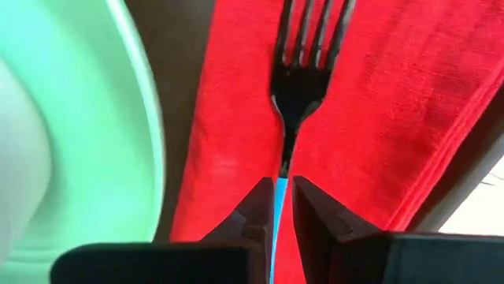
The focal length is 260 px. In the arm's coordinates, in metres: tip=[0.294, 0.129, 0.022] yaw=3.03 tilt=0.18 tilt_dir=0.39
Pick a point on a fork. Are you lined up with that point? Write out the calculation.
Fork: at (300, 78)
Where the gripper would land: (284, 164)
Gap right in the picture ~ 0.004 m
Gap up in the picture ~ 0.042 m
Picture right, in the arm's axes = (cos(yaw), sin(yaw)) = (cos(3.03), sin(3.03)) = (-0.994, 0.111)
Picture up, in the arm's axes = (-sin(yaw), cos(yaw)) = (-0.111, -0.994)
Move = gap right * picture right + gap up * picture up = 0.004 * (-0.994, 0.111) + 0.042 * (-0.111, -0.994) = (-0.009, -0.041) m
Target = tip + move = (0.294, 0.129) + (-0.009, -0.041) = (0.285, 0.088) m
Length of the move = sqrt((-0.009)**2 + (-0.041)**2) = 0.042 m
Lined up (within 0.02 m)? 0.042 >= 0.02, so no
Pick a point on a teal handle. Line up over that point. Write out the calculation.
Teal handle: at (280, 188)
Where the gripper would land: (284, 164)
Gap right in the picture ~ -0.002 m
Gap up in the picture ~ -0.012 m
Picture right, in the arm's axes = (cos(yaw), sin(yaw)) = (cos(3.03), sin(3.03)) = (-0.994, 0.111)
Picture up, in the arm's axes = (-sin(yaw), cos(yaw)) = (-0.111, -0.994)
Move = gap right * picture right + gap up * picture up = -0.002 * (-0.994, 0.111) + (-0.012) * (-0.111, -0.994) = (0.003, 0.012) m
Target = tip + move = (0.294, 0.129) + (0.003, 0.012) = (0.297, 0.141) m
Length of the move = sqrt(0.003**2 + 0.012**2) = 0.012 m
Lined up to begin with (within 0.02 m)? 0.012 < 0.02, so yes
